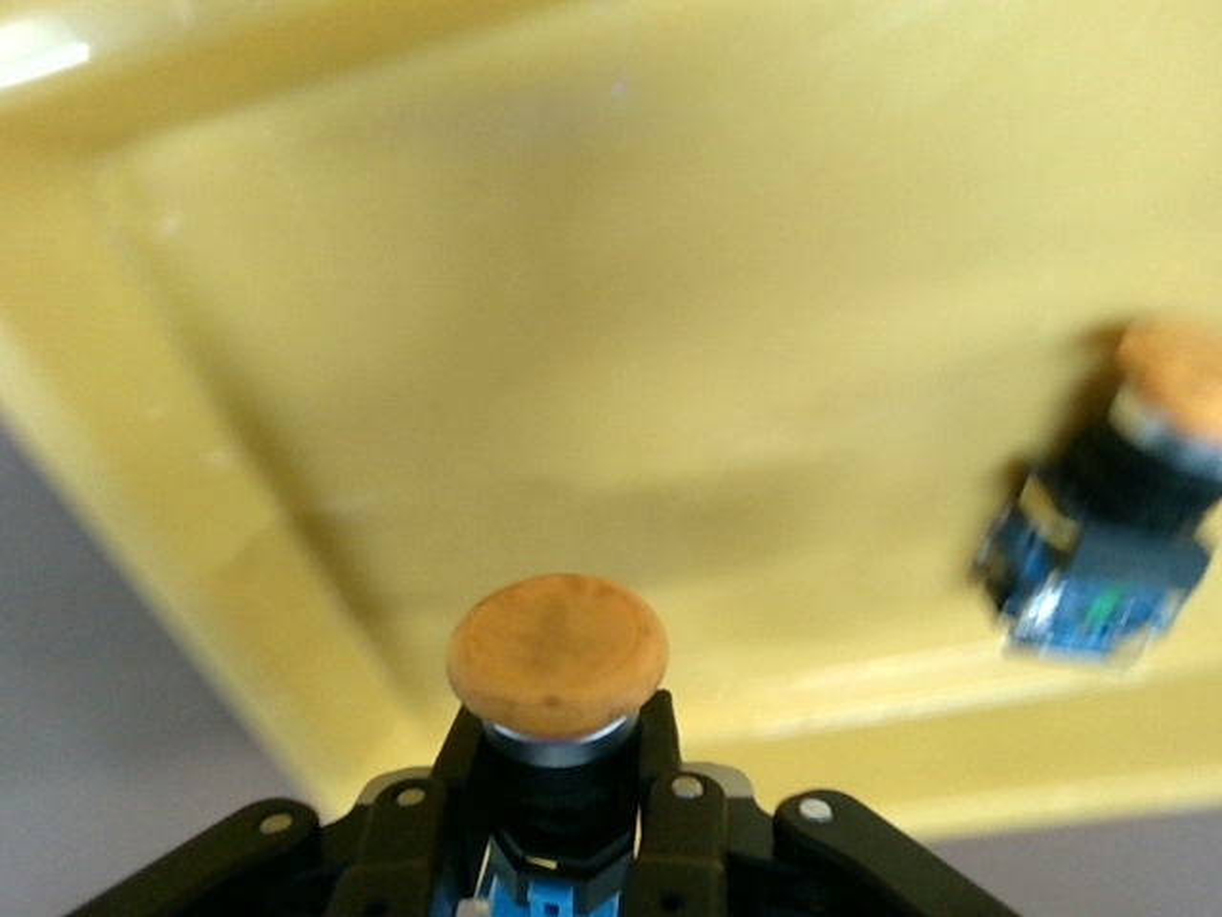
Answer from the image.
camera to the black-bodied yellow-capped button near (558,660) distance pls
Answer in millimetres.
126 millimetres
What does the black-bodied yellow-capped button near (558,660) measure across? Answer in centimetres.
3.9 centimetres
